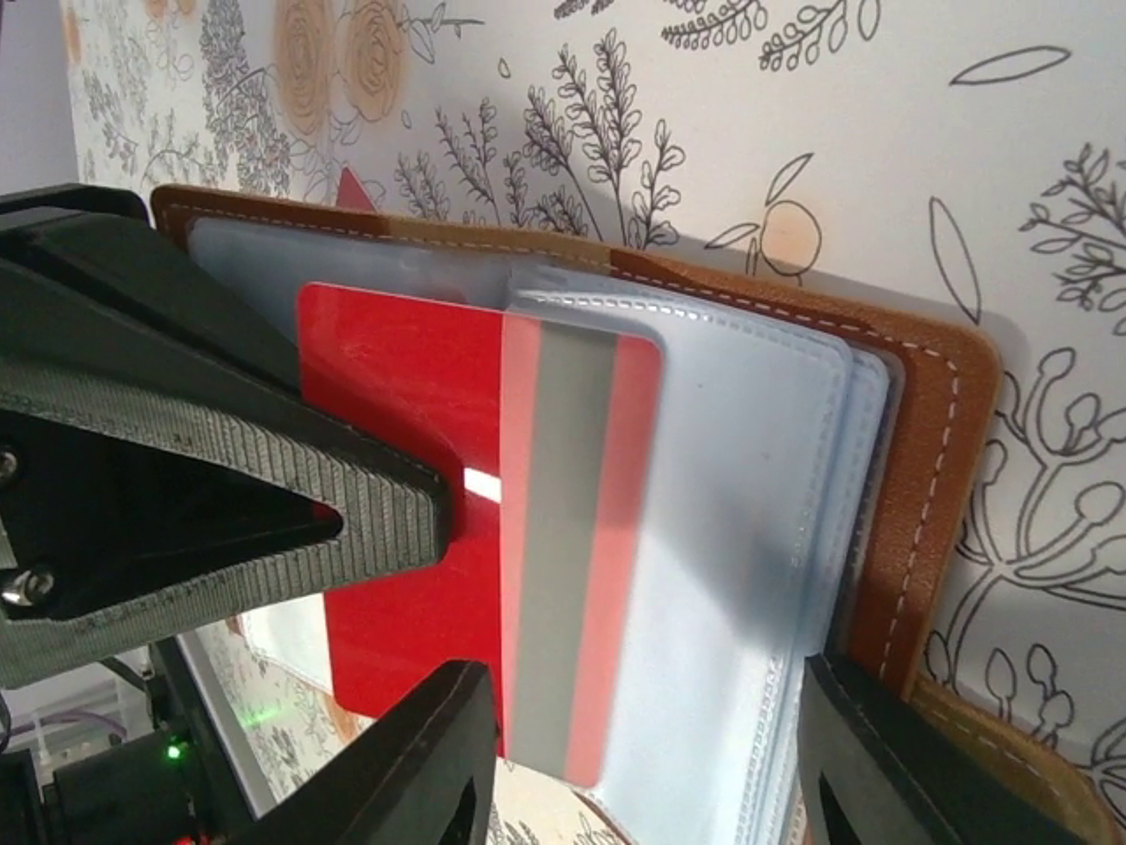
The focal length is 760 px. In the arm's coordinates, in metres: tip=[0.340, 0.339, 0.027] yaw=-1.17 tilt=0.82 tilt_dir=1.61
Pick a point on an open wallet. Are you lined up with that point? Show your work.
Open wallet: at (933, 440)
Spot straight below the gripper: (729, 661)
Error right in the image ~ 0.026 m
Error up in the image ~ 0.033 m
Image right, in the arm's axes = (cos(yaw), sin(yaw)) = (cos(-1.17), sin(-1.17)) = (0.390, -0.921)
Image up, in the arm's axes = (-sin(yaw), cos(yaw)) = (0.921, 0.390)
Move = error right * image right + error up * image up = 0.026 * (0.390, -0.921) + 0.033 * (0.921, 0.390) = (0.041, -0.011) m
Target = tip + move = (0.340, 0.339) + (0.041, -0.011) = (0.381, 0.328) m
Distance to move = sqrt(0.041**2 + (-0.011)**2) = 0.042 m
Lined up (within 0.02 m)? 0.042 >= 0.02, so no
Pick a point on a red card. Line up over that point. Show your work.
Red card: at (396, 440)
Spot straight below the gripper: (729, 661)
Error right in the image ~ -0.048 m
Error up in the image ~ 0.029 m
Image right, in the arm's axes = (cos(yaw), sin(yaw)) = (cos(-1.17), sin(-1.17)) = (0.390, -0.921)
Image up, in the arm's axes = (-sin(yaw), cos(yaw)) = (0.921, 0.390)
Move = error right * image right + error up * image up = -0.048 * (0.390, -0.921) + 0.029 * (0.921, 0.390) = (0.008, 0.056) m
Target = tip + move = (0.340, 0.339) + (0.008, 0.056) = (0.348, 0.395) m
Distance to move = sqrt(0.008**2 + 0.056**2) = 0.057 m
Lined up before the move (within 0.02 m)? 0.057 >= 0.02, so no
